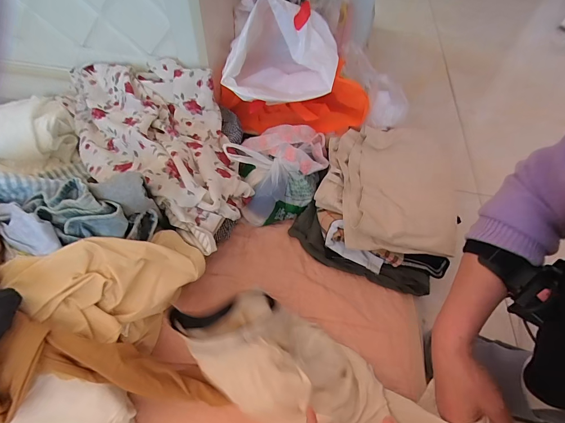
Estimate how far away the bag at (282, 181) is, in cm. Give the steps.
Edge pixels: (231, 160), (323, 134)
True span ~ 19.3 cm
Span in the image = sqrt((323 - 231)**2 + (160 - 134)**2) = 96 px
Focal length ~ 310 px
Distance = focal length * true span / span in the image = 310 * 19.3 / 96 = 62.3 cm
